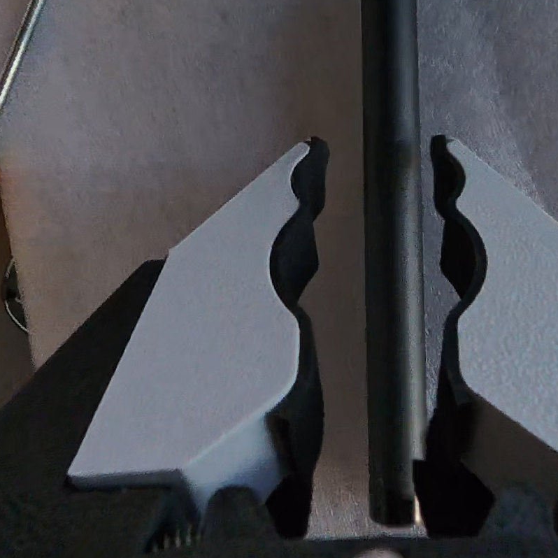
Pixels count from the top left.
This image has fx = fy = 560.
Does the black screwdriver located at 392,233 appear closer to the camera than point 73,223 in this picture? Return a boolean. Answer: true
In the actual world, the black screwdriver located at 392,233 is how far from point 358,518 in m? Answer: ~0.085 m
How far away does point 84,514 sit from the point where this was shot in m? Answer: ~0.069 m
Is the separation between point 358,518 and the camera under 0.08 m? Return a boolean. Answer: false
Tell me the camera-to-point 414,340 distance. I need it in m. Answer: ~0.156 m
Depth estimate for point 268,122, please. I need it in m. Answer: ~0.178 m
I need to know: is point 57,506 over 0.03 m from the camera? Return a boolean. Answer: true
